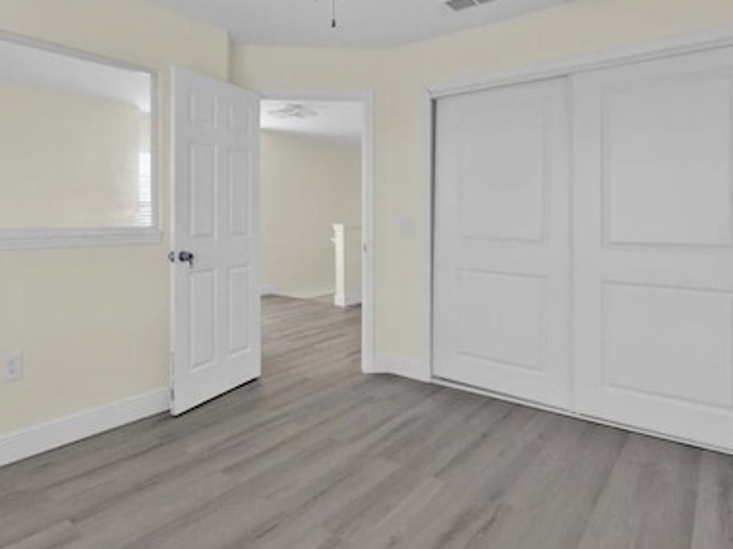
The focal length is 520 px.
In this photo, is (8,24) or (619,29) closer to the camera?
(8,24)

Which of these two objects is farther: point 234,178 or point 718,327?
point 234,178

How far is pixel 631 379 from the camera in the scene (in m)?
3.04

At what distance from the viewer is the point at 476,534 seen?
6.67 feet

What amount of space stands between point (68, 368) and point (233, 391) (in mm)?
1081

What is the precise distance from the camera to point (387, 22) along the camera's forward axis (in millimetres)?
3183

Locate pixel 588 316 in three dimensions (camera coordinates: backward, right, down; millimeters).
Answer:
(-3133, 1240, 219)

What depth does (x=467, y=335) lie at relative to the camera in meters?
3.66

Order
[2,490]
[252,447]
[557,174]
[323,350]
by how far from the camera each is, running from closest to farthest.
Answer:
[2,490] < [252,447] < [557,174] < [323,350]

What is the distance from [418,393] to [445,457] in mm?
904

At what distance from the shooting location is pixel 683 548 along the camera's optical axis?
2014mm

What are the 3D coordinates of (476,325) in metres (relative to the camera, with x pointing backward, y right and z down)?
(-3.61, 0.71, 0.32)

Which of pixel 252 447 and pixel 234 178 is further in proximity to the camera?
pixel 234 178

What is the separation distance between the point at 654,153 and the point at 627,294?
2.50 ft

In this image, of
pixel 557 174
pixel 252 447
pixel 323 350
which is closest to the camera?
pixel 252 447

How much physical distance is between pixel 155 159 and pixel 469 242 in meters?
2.09

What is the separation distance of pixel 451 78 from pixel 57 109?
2476mm

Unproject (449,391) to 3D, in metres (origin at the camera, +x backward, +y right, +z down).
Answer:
(-3.62, 0.53, 0.76)

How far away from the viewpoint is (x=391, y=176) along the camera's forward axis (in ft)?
12.4

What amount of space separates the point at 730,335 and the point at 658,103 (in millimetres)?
1213

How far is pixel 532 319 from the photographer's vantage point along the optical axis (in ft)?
11.1

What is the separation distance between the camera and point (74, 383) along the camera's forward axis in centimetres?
266

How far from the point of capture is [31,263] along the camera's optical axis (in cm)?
244
